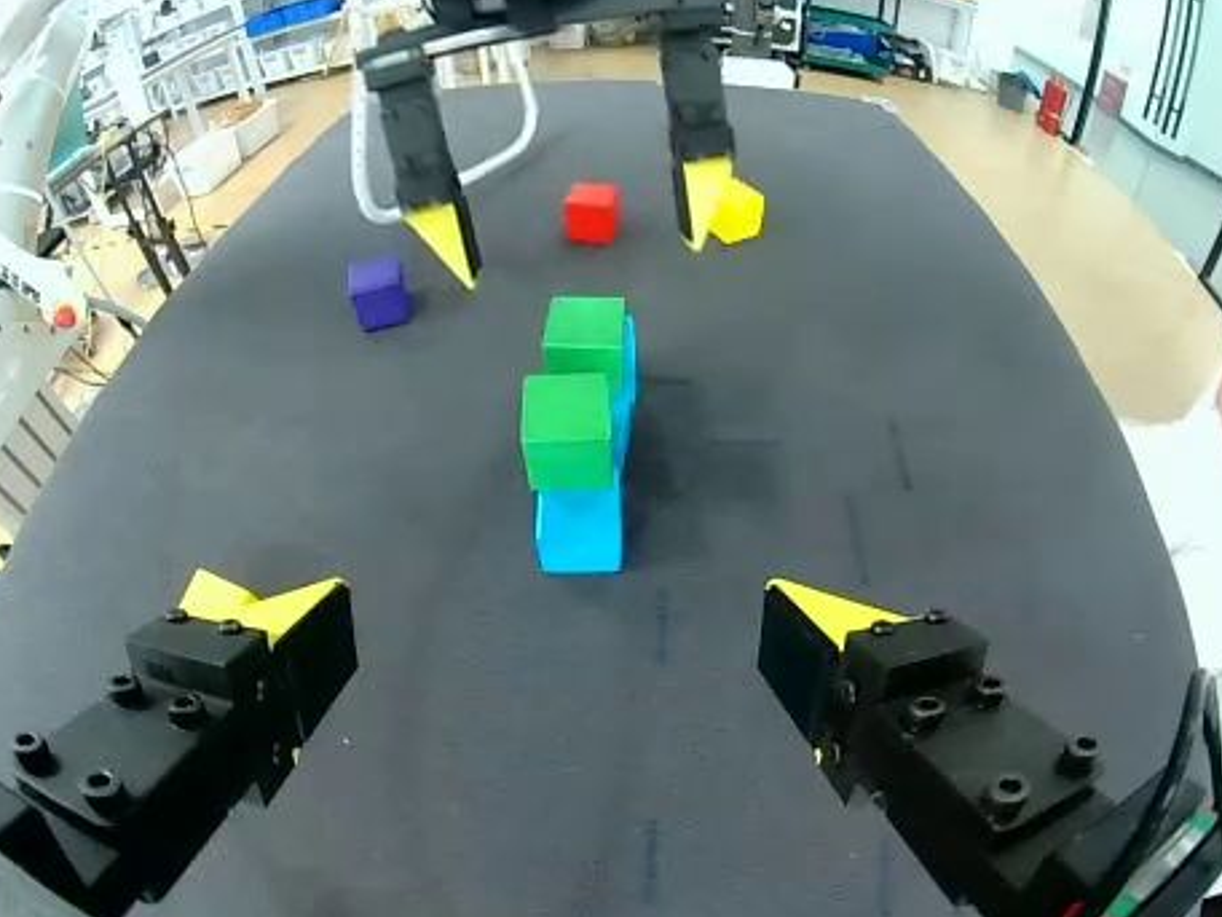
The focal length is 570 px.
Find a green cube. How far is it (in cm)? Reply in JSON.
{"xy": [564, 422], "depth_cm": 18.6}
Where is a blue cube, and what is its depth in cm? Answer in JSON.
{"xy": [580, 524], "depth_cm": 19.4}
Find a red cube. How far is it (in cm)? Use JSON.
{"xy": [593, 202], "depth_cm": 34.5}
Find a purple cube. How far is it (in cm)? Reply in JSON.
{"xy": [379, 290], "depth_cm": 30.0}
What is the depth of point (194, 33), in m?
3.23
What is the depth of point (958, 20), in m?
3.12
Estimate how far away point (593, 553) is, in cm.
19.9
